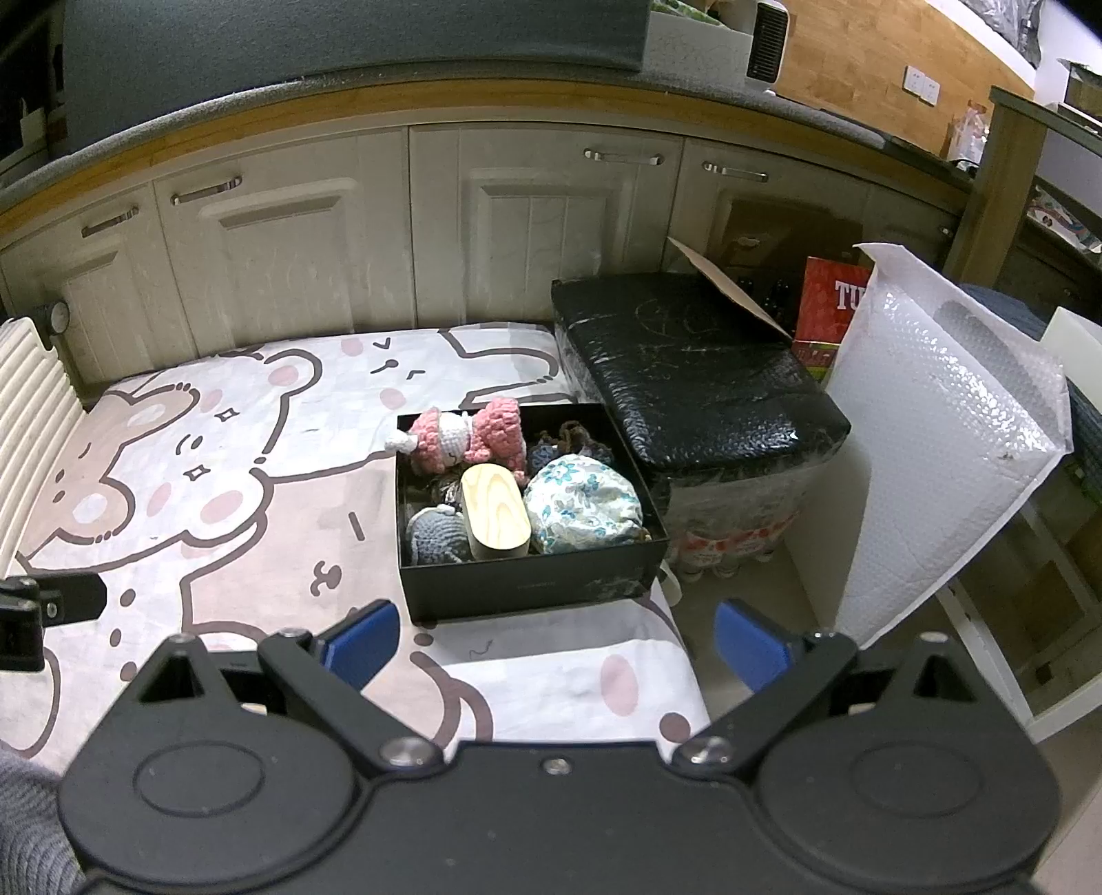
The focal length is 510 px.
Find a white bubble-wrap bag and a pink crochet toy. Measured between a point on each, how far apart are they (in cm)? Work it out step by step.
White bubble-wrap bag: pixel (958, 412), depth ≈ 38.4 cm
Pink crochet toy: pixel (438, 439), depth ≈ 41.7 cm
Offset in the image plane ≈ 48.6 cm
Depth offset = 41.7 - 38.4 = 3.3 cm
Distance = √(offset in the image plane² + depth offset²) = √(48.6² + 3.3²) = 48.7 cm
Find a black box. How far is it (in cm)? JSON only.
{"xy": [476, 588], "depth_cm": 35.9}
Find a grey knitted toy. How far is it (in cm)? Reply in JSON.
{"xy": [438, 529], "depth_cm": 37.6}
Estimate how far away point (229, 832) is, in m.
0.035
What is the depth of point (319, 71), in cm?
37.4
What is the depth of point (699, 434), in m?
0.456
